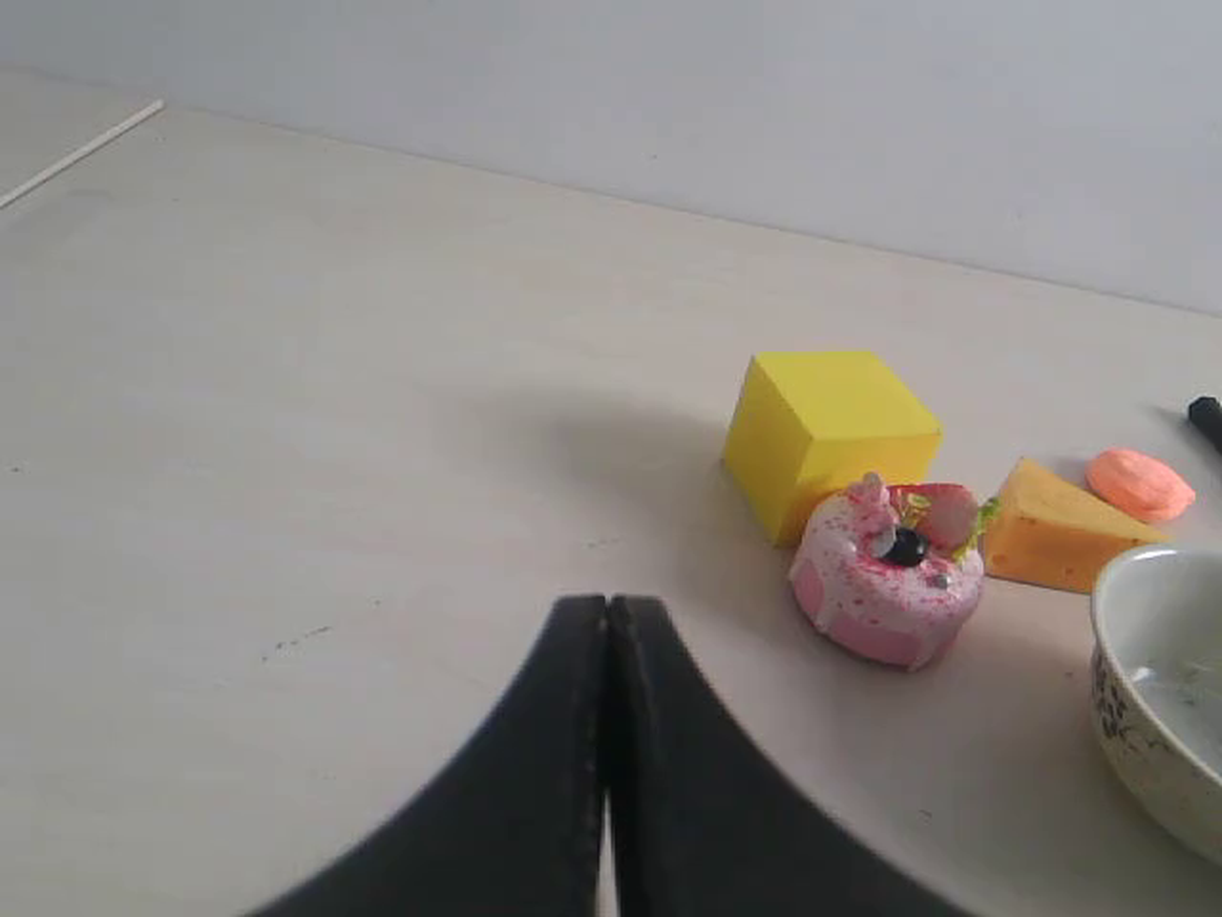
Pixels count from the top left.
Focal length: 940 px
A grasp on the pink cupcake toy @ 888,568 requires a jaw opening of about sixty-six millimetres.
